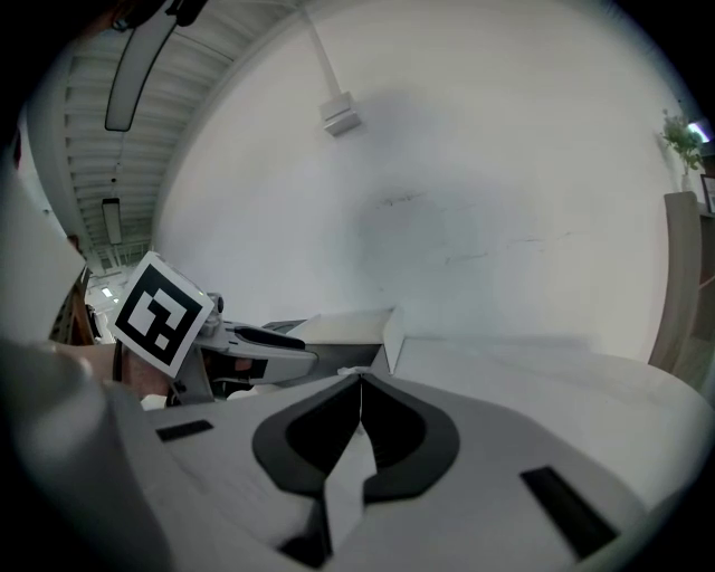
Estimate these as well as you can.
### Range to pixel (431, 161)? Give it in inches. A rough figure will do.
The camera is 11 inches from pixel (431, 161).

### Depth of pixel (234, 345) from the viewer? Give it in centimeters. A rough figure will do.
Roughly 12 centimeters from the viewpoint.

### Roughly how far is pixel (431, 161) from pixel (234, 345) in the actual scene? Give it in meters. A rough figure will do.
Somewhere around 0.44 meters.

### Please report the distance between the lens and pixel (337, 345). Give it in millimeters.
Looks like 306 millimeters.

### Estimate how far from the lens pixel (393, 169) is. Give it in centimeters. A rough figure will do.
That's 32 centimeters.

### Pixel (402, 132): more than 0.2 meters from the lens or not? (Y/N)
Y

